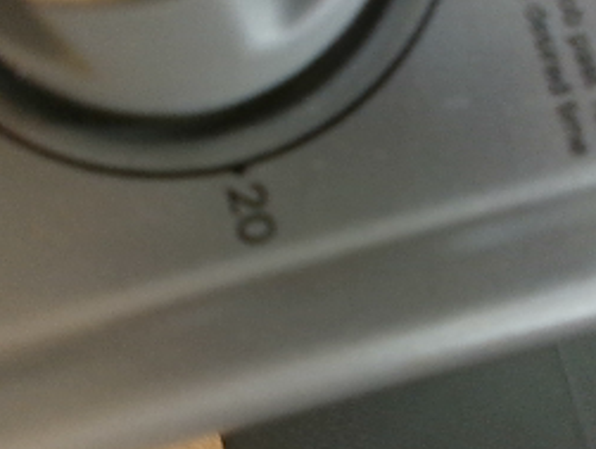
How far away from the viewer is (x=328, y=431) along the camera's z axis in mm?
410

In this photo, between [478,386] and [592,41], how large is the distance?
0.37 metres

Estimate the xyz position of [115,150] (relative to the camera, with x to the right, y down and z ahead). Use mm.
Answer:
(-13, -5, 52)

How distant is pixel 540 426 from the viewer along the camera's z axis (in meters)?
0.39

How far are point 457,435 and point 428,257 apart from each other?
0.37m

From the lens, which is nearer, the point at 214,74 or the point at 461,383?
the point at 214,74

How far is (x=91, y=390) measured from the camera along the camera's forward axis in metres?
0.05

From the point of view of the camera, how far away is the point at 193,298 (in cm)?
5.1

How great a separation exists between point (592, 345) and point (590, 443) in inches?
2.00

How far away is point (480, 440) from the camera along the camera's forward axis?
0.39 meters

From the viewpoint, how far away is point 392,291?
0.05 metres

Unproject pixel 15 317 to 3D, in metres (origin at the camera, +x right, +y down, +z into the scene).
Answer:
(-0.020, 0.006, 0.052)

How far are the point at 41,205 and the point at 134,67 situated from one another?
1.2 cm

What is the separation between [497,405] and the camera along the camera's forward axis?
394 mm

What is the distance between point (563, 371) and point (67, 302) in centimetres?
37.9

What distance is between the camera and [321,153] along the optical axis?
0.05 m

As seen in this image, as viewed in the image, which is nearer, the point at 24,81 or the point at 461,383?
the point at 24,81

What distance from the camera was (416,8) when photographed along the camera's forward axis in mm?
52

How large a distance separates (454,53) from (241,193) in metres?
0.02

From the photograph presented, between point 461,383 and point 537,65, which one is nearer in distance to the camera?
point 537,65

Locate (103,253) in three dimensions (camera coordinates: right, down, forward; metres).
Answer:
(-0.014, 0.002, 0.052)
